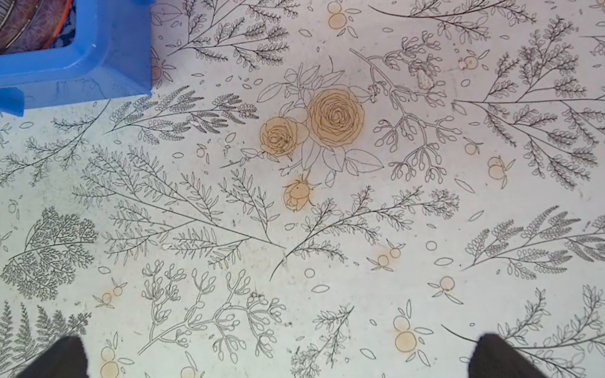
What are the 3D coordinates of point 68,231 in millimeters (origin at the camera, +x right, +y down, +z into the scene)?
(-169, 27, 283)

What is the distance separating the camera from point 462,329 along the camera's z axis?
264 mm

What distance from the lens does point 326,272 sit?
0.888ft

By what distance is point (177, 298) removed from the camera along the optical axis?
10.88 inches

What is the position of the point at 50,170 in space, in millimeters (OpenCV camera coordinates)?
(-188, -14, 286)

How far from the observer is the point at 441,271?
0.266 meters

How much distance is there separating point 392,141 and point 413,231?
0.185ft

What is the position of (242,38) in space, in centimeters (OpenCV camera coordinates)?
(-4.4, -10.4, 28.0)

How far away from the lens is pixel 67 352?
0.297ft

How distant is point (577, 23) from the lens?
266 millimetres

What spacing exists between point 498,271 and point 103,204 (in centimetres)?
26.7

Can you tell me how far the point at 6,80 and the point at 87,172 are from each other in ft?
0.331

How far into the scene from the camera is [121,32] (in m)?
0.229

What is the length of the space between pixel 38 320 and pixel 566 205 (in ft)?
1.174

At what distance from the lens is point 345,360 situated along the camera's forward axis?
26.8 cm

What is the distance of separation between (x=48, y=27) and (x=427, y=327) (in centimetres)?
28.6

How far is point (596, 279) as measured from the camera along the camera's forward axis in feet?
0.854

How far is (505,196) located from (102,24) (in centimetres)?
25.5
